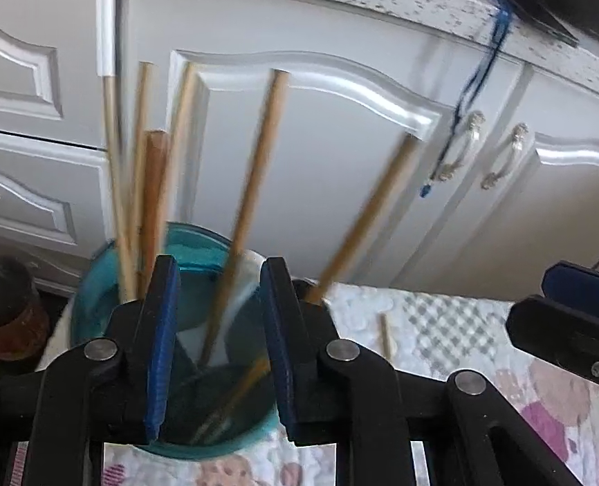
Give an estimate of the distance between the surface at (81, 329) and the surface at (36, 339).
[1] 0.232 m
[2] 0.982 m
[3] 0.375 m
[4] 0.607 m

[4]

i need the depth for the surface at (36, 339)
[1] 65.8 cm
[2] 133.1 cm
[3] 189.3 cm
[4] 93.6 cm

[1]

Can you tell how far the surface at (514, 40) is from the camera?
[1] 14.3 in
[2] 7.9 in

[1]

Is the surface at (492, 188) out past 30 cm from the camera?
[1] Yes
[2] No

[1]

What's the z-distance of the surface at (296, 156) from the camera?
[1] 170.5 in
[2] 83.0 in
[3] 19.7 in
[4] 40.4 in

[3]

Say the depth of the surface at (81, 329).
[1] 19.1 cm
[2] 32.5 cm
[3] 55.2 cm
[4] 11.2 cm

[1]

